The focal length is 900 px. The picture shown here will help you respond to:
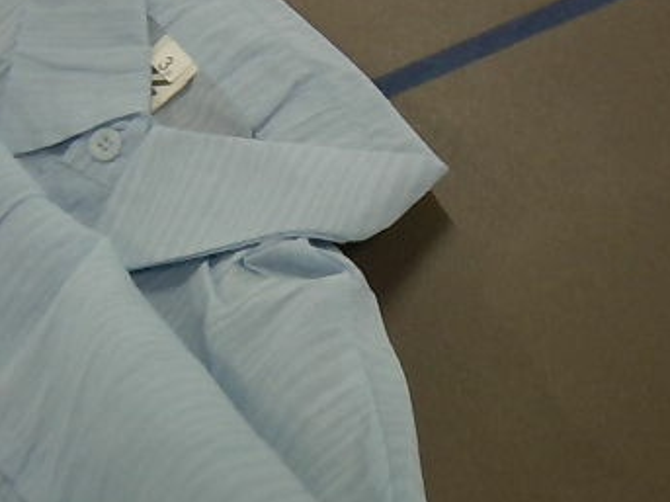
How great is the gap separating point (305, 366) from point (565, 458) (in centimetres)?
7.5

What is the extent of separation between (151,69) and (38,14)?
0.06m

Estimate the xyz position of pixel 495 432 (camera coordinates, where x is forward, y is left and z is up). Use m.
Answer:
(0.243, -0.044, -0.050)

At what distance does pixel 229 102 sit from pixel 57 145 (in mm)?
60

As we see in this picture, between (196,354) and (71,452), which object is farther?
(196,354)

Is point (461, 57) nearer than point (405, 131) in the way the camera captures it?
No

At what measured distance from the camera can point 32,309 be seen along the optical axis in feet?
0.87

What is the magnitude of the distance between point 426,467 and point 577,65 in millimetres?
145

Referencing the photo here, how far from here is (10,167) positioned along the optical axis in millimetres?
294

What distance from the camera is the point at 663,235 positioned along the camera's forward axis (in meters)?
0.27

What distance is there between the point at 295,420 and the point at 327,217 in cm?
6.6

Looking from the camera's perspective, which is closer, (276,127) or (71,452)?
(71,452)

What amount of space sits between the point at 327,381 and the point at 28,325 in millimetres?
90

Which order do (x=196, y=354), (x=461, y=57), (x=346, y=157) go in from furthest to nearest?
(x=461, y=57) → (x=346, y=157) → (x=196, y=354)

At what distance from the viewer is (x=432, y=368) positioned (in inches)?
10.10

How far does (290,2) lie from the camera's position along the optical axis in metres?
0.34

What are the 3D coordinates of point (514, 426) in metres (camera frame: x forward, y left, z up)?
(0.244, -0.049, -0.048)

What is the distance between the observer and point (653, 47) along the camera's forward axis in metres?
0.30

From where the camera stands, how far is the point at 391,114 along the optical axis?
29.3 centimetres

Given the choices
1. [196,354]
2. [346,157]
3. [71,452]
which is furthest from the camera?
[346,157]

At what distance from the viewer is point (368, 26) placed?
32.7 cm

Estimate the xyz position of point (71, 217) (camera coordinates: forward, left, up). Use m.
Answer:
(0.281, 0.081, 0.010)

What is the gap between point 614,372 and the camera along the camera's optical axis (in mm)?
247
